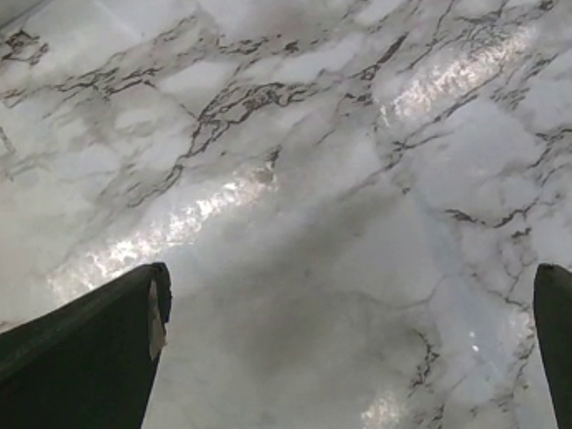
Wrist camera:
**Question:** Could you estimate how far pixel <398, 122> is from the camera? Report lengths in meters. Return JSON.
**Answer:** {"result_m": 0.211}

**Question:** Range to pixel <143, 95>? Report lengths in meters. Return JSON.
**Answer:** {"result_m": 0.216}

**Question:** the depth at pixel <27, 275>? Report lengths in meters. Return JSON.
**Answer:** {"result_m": 0.219}

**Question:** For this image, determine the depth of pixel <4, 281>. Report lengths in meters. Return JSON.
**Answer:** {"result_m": 0.219}

